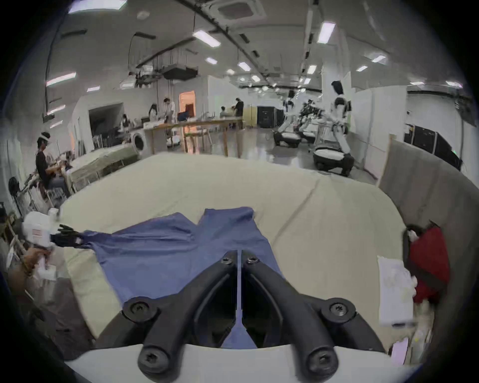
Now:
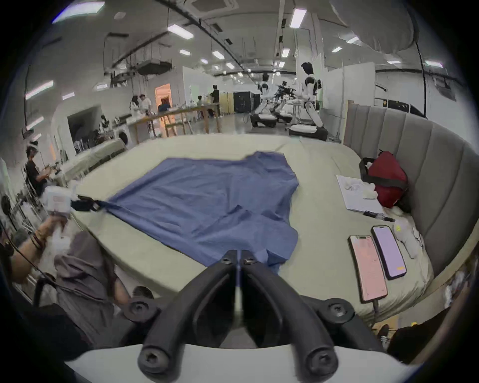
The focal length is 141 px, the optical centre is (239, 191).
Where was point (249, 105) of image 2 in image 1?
[272, 120]
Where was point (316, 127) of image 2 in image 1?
[343, 154]
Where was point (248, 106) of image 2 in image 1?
[271, 121]
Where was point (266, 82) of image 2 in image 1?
[292, 99]
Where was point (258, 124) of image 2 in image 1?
[281, 143]
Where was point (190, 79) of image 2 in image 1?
[216, 88]
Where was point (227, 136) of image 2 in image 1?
[245, 165]
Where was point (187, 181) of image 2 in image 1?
[179, 251]
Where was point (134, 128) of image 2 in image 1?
[151, 134]
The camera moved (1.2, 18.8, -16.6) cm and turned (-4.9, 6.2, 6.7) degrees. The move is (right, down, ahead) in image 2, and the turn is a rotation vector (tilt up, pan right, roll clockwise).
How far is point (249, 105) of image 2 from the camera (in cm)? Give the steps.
Match in image 1: (272, 120)
Lens distortion: too large to triangulate
Depth: about 700.2 cm
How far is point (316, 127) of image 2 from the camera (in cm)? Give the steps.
Match in image 1: (343, 154)
Lens distortion: too large to triangulate
Depth: about 207.1 cm
